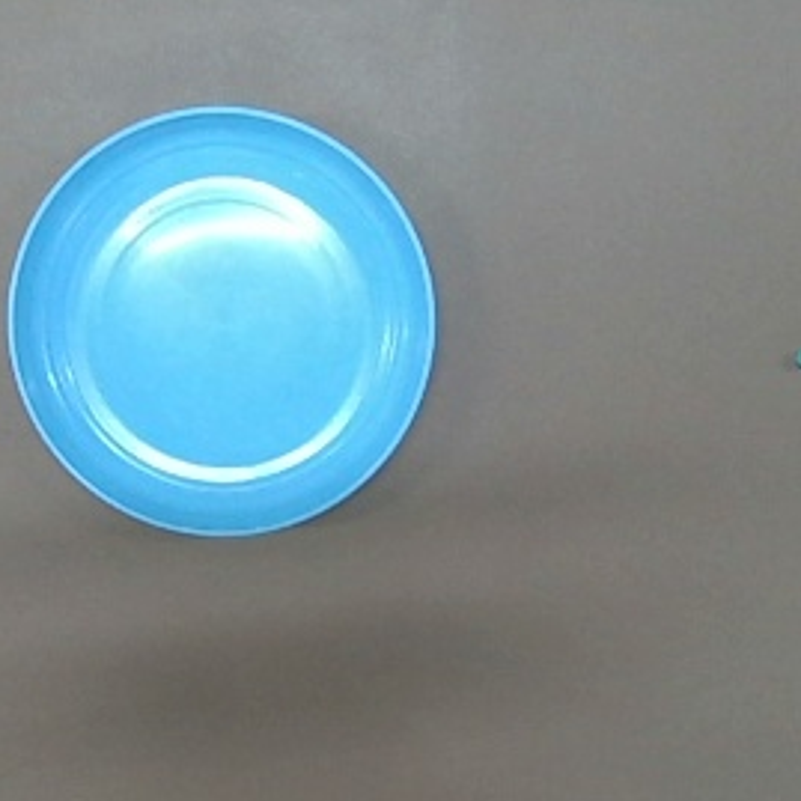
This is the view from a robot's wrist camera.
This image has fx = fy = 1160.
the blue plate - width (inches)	7.7
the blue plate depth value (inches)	21.6
